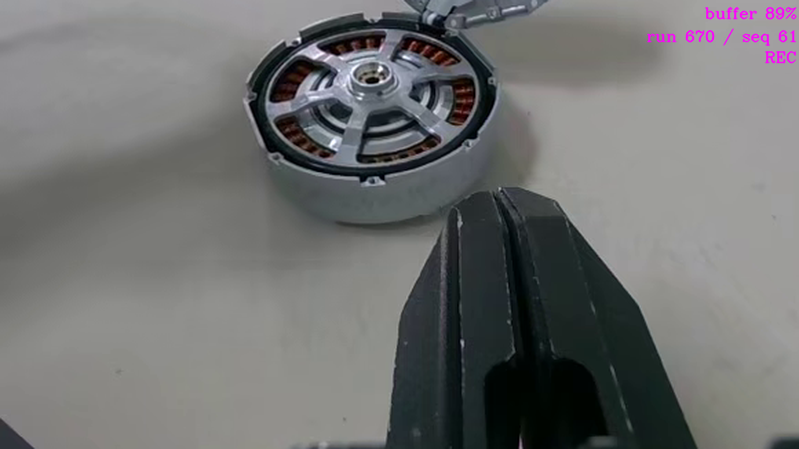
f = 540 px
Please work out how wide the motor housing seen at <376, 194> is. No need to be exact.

9 centimeters

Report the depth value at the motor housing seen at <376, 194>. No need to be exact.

18 centimeters

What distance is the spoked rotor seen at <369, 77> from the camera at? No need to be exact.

20 centimeters

